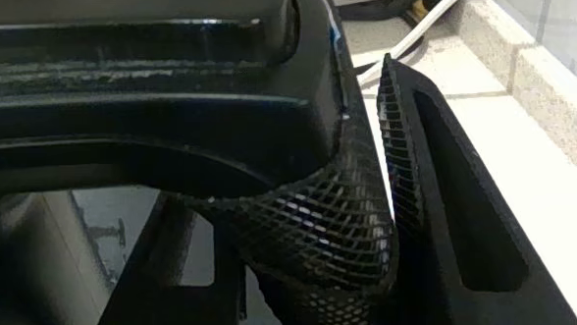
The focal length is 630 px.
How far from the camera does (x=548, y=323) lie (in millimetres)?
73

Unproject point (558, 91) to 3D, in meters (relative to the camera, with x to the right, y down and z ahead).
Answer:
(0.187, -0.049, 0.443)

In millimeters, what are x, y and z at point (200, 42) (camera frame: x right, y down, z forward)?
(-9, -12, 63)

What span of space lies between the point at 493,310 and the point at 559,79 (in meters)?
0.417

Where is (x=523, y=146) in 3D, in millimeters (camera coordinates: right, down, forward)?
(168, -12, 461)

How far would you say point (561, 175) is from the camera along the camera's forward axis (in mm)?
436

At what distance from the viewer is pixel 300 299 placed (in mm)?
84

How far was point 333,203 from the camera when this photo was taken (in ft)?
0.237

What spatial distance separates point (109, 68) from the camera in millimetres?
63

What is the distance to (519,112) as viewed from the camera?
48.7 centimetres

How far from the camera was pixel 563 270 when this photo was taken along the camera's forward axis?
0.381 metres

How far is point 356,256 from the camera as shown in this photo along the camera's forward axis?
3.05 inches

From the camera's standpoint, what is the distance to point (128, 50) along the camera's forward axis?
0.205 ft
